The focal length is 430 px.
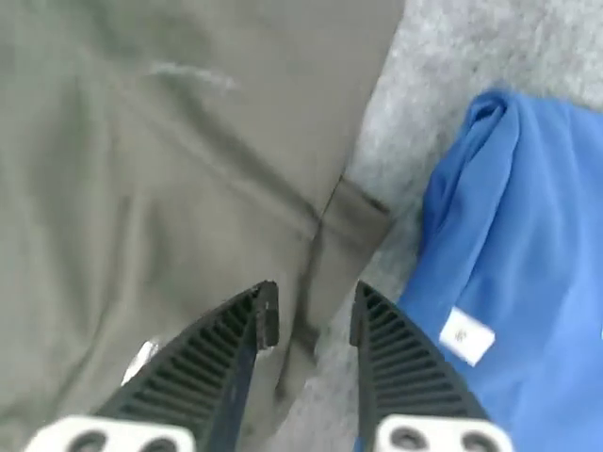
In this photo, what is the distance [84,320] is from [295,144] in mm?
111

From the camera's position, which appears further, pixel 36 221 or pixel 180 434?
pixel 36 221

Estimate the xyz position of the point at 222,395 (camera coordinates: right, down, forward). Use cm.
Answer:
(-1.5, 3.5, 8.8)

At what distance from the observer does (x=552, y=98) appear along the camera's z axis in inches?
6.30

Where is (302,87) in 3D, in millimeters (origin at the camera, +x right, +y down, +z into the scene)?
(2, -52, 166)

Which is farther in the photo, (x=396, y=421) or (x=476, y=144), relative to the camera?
(x=476, y=144)

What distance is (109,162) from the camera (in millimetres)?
164

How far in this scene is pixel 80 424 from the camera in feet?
0.237

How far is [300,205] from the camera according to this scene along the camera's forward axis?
175 mm

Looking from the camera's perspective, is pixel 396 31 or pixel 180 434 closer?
pixel 180 434

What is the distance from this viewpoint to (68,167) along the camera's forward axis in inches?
6.41

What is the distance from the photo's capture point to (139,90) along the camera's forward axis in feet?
0.520

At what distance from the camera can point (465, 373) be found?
16.4cm

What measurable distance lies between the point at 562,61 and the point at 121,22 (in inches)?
6.75

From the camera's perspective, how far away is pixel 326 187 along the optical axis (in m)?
0.174

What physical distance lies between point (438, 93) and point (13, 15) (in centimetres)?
15.9

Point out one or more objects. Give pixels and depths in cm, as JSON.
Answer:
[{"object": "blue shirt", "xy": [509, 234], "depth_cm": 15.1}, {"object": "small white tag", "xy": [464, 335], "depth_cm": 16.0}]

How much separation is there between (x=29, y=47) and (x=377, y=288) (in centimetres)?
16.2
